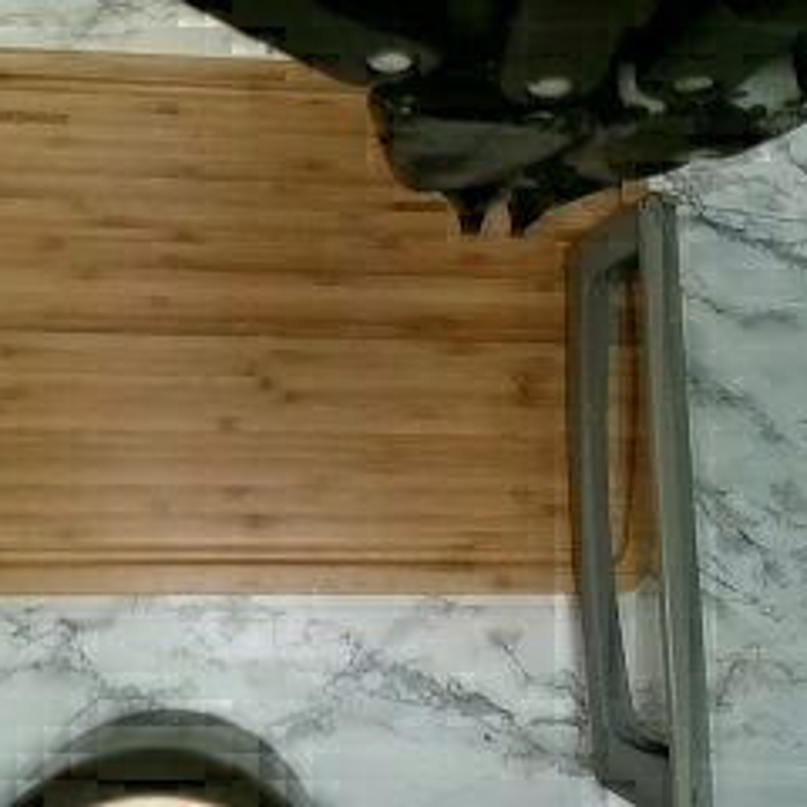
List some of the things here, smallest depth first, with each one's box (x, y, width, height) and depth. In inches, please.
black round bowl: [13, 709, 296, 98]; 20.4 in
gray plastic handle: [568, 198, 141, 609]; 20.8 in

